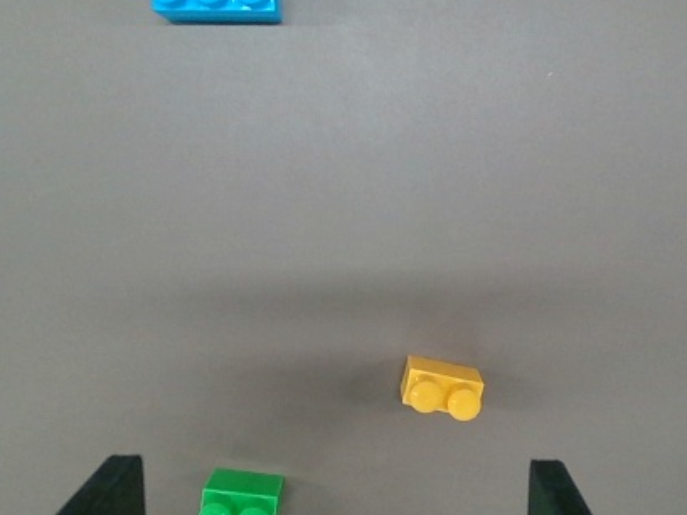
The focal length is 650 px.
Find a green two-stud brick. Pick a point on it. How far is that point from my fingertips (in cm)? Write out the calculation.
Where the fingertips would meet: pixel (339, 472), depth: about 16.4 cm
Green two-stud brick: pixel (243, 502), depth: about 53.3 cm
Forward = object depth - fingertip depth = 53.3 - 16.4 = 36.9 cm
Right of the fingertips: about -10.2 cm
Down from the fingertips: about 16.5 cm
Total distance = sqrt(forward^2 + right^2 + down^2) = sqrt(36.9^2 + (-10.2)^2 + 16.5^2) = 41.7 cm
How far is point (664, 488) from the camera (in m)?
0.583
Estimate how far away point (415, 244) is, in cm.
55.5
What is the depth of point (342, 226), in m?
0.552
